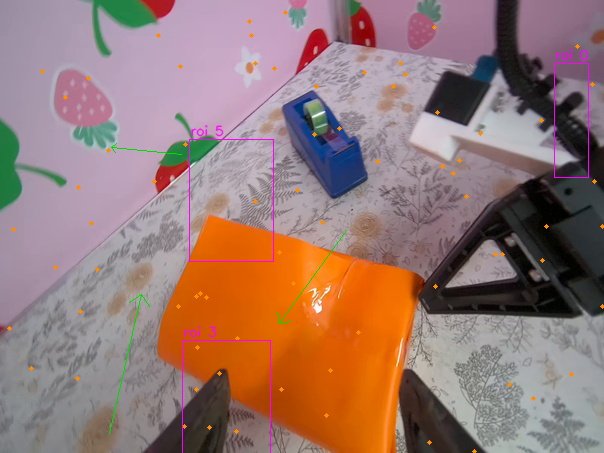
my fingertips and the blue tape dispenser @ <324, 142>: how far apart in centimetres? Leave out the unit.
30.9
